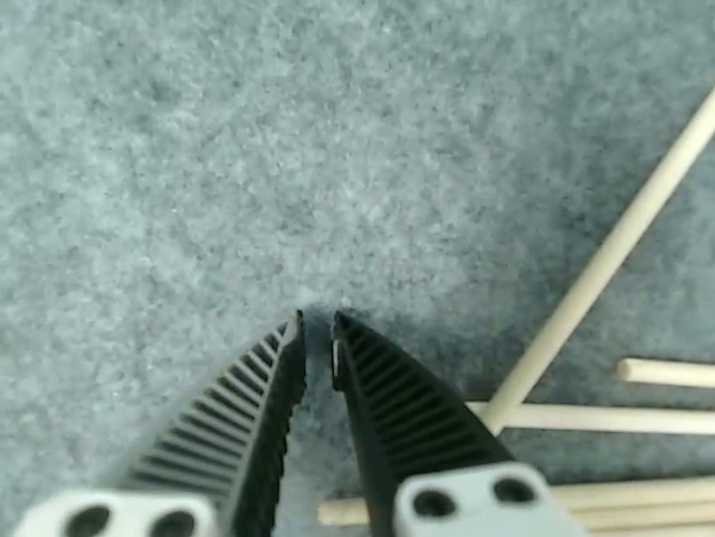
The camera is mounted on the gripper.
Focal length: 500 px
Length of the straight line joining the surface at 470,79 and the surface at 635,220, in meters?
Roughly 0.050 m.
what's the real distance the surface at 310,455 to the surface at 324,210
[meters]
My estimate is 0.060 m.
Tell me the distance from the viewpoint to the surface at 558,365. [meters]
The surface at 558,365 sits about 0.123 m away.
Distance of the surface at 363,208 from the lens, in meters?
It's 0.117 m away.
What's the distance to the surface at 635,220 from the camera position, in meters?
About 0.117 m from the camera.
